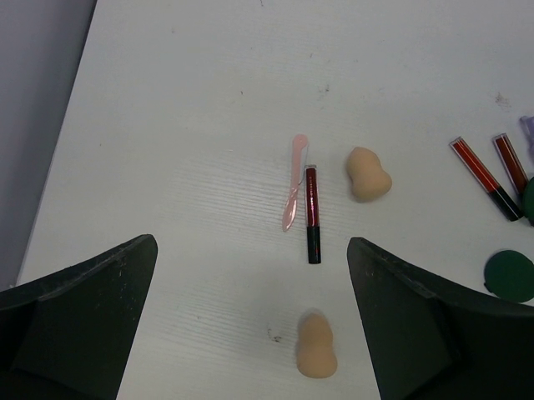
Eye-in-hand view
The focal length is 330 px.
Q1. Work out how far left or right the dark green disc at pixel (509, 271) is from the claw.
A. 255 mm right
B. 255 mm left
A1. A. 255 mm right

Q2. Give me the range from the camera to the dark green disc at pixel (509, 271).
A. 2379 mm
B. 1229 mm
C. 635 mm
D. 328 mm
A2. D. 328 mm

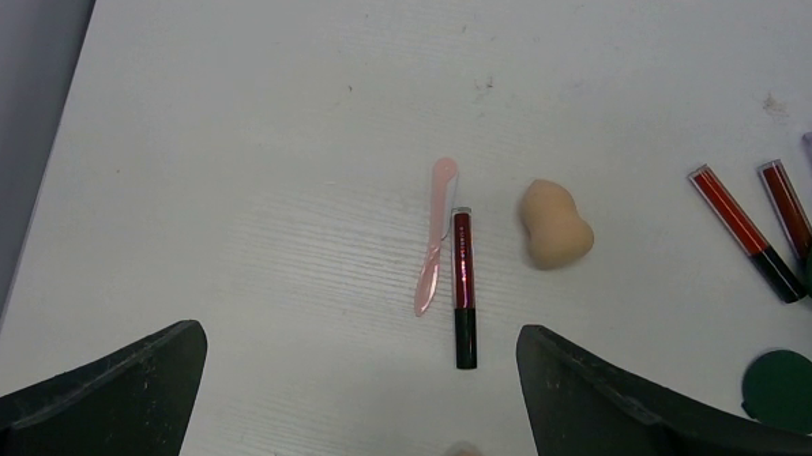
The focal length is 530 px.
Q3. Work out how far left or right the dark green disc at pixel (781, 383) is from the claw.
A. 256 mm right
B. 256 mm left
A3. A. 256 mm right

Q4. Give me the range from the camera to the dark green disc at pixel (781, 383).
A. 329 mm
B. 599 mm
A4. A. 329 mm

